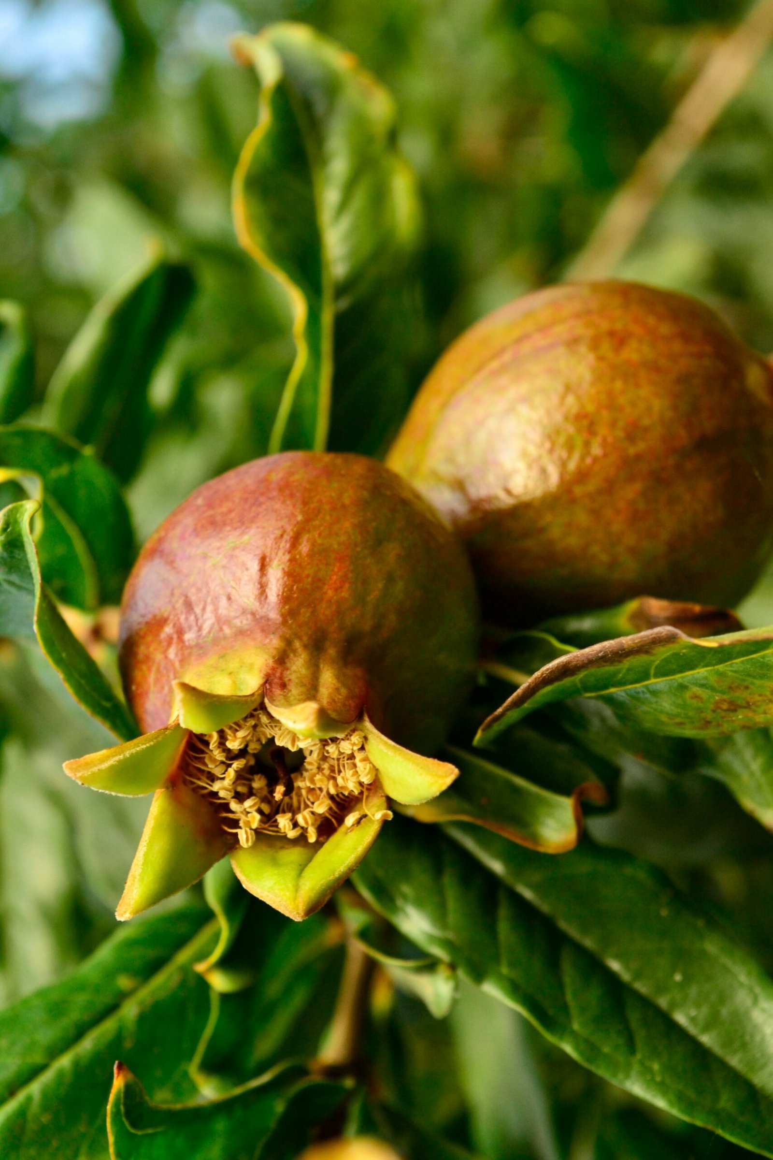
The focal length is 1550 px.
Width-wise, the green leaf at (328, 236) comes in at 2.6 cm.
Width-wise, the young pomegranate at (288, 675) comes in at 3.8 cm.
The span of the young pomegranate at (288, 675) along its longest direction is 5.7 cm.
